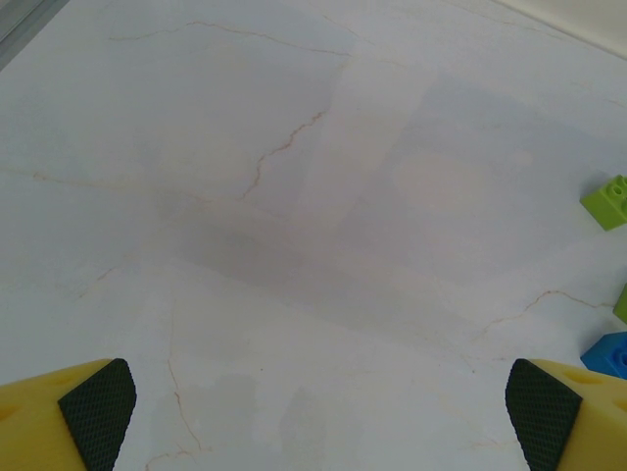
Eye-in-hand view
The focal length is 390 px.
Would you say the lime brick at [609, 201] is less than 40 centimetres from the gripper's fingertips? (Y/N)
Y.
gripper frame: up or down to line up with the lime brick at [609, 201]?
Down.
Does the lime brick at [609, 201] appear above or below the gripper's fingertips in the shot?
Above.
